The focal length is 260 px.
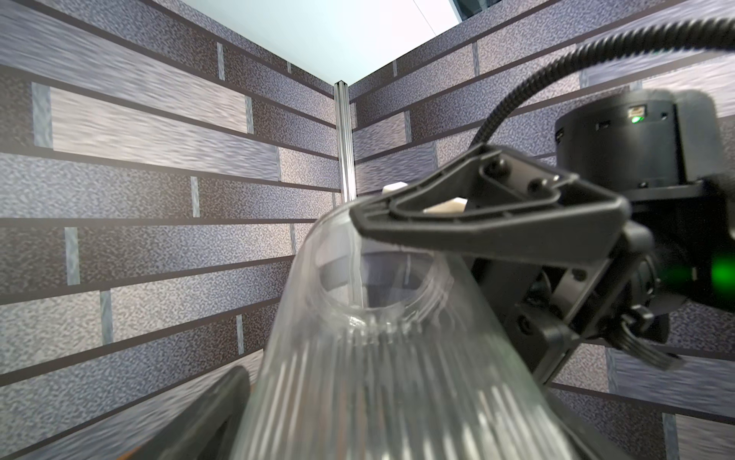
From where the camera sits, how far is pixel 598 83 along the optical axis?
460mm

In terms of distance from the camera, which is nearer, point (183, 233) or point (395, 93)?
point (183, 233)

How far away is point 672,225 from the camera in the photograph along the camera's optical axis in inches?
5.38

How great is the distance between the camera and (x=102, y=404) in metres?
0.354

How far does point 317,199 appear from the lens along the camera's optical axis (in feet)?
2.343

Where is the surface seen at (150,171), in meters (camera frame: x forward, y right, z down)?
(0.424, -0.364, -0.088)

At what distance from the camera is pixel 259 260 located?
563 millimetres

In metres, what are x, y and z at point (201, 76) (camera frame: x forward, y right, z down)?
(0.501, -0.331, -0.277)

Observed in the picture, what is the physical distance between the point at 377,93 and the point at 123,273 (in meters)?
0.671

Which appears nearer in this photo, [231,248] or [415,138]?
[231,248]

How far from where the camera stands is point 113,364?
36.8 cm

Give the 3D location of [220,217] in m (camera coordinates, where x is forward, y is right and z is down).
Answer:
(0.506, -0.296, -0.020)

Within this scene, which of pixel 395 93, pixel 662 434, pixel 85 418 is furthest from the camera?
pixel 395 93

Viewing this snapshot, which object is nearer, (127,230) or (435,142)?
(127,230)

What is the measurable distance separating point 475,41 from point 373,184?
0.393 meters

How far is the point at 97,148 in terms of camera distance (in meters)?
0.375

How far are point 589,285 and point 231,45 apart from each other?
2.339 ft

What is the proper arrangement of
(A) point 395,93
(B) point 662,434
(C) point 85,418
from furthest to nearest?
1. (A) point 395,93
2. (B) point 662,434
3. (C) point 85,418

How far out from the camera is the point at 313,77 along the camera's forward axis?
735 mm

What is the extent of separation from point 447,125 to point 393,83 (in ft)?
0.661

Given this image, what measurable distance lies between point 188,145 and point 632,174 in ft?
1.948

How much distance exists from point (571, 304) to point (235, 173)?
581 millimetres

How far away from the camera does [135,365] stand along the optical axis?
0.387m
